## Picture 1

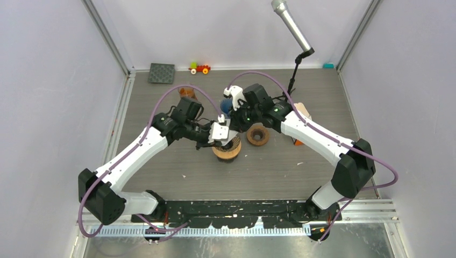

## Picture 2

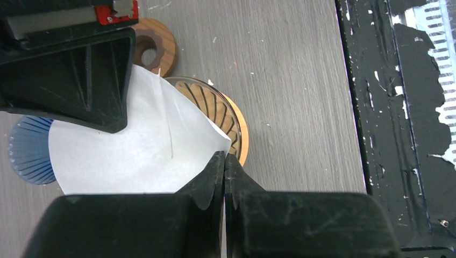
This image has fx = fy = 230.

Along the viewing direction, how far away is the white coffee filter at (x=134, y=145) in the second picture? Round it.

Approx. 16 centimeters.

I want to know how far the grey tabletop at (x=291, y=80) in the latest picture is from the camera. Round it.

Approx. 33 centimeters.

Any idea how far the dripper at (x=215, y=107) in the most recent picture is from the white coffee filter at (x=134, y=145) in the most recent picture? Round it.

Approx. 10 centimeters.

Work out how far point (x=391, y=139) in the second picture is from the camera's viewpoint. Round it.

Approx. 31 centimeters.

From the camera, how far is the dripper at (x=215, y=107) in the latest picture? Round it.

Approx. 24 centimeters.

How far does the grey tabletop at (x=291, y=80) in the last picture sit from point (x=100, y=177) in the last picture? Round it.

Approx. 27 centimeters.

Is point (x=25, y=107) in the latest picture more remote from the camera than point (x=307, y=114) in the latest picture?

No.

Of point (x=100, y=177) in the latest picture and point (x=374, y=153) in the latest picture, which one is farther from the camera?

Point (x=374, y=153) in the latest picture.

